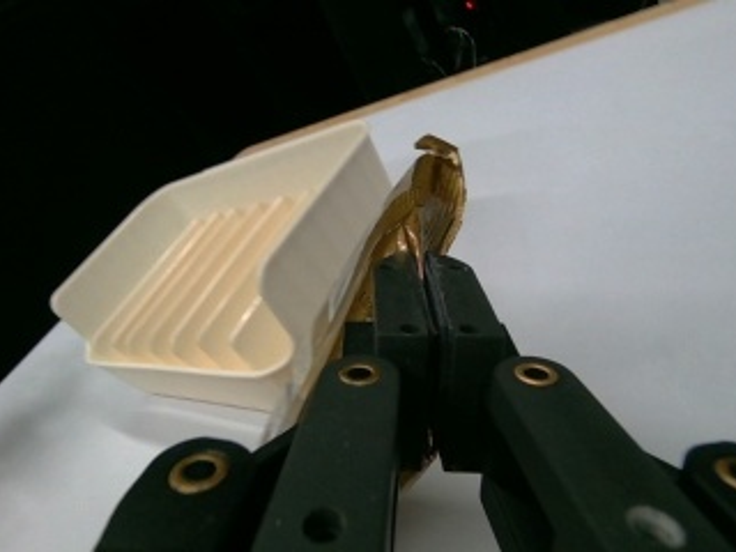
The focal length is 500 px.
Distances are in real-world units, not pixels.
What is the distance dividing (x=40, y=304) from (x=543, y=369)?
1242mm

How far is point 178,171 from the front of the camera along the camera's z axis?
136.1 cm

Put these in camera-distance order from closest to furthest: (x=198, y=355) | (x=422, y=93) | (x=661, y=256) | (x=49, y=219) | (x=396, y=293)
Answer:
(x=396, y=293) < (x=661, y=256) < (x=198, y=355) < (x=422, y=93) < (x=49, y=219)

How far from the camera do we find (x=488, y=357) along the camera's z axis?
77 mm

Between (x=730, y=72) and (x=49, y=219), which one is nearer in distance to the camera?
(x=730, y=72)

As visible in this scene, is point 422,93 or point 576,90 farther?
point 422,93

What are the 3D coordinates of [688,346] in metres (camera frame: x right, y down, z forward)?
(0.121, 0.026, 0.186)

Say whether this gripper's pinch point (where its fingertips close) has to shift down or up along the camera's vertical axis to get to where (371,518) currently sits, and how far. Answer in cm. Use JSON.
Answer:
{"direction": "down", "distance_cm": 1.7}

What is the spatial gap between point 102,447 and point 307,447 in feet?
1.178

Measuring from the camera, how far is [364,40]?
1494mm

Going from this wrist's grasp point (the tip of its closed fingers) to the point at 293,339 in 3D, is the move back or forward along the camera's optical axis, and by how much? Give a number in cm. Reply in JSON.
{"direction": "forward", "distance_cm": 10.3}

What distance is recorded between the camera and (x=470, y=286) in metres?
0.092

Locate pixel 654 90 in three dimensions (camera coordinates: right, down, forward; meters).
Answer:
(0.180, -0.116, 0.310)

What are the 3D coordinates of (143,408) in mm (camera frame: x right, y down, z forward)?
(-161, 95, 359)

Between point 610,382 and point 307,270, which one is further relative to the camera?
point 307,270

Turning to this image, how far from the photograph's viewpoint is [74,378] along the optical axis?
46.0 cm

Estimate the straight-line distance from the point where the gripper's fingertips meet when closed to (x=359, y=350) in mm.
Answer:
26

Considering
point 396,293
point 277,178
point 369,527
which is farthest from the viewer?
point 277,178

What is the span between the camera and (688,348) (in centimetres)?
18.5

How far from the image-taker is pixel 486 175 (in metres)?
0.339

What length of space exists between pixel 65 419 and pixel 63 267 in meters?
0.840

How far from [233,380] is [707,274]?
0.213m

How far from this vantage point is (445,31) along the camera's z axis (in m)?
1.850

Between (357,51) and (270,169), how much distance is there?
4.281ft

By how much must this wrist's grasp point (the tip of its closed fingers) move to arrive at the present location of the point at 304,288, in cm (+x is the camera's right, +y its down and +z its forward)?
(-3.8, -0.1, 10.8)

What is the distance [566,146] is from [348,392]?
29.7cm

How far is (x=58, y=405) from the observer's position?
0.436 metres
